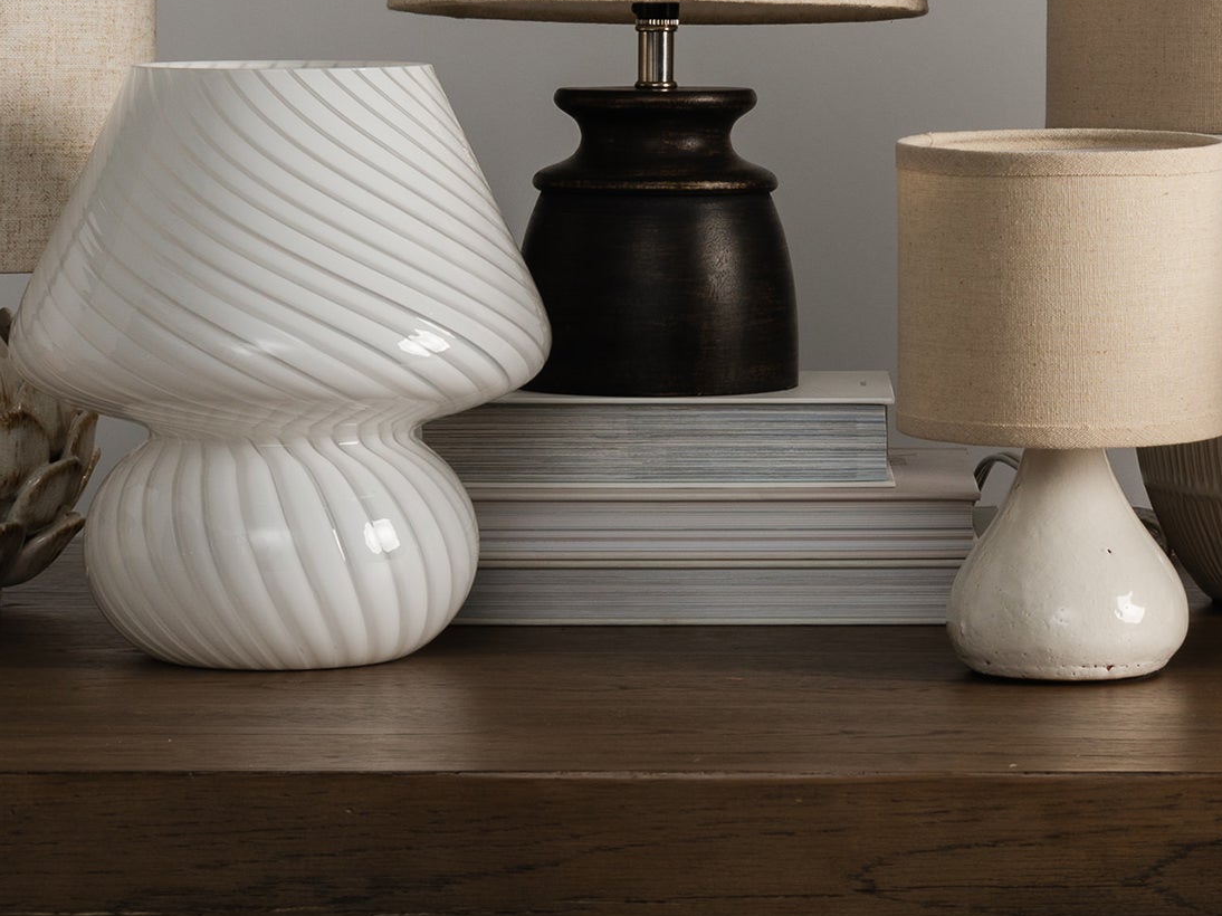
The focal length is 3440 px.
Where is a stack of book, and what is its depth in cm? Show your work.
Position in the image: (707, 506)
Edges: (469, 493), (972, 515)
Size in pixels = sqrt((972 - 469)^2 + (515 - 493)^2) = 503 px
Real size ≈ 25.0 cm
Depth = focal length * real size / size in pixels = 3440 * 25.0 / 503 = 171.0 cm
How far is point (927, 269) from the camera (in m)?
1.600
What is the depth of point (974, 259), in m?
1.580
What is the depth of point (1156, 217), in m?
1.577
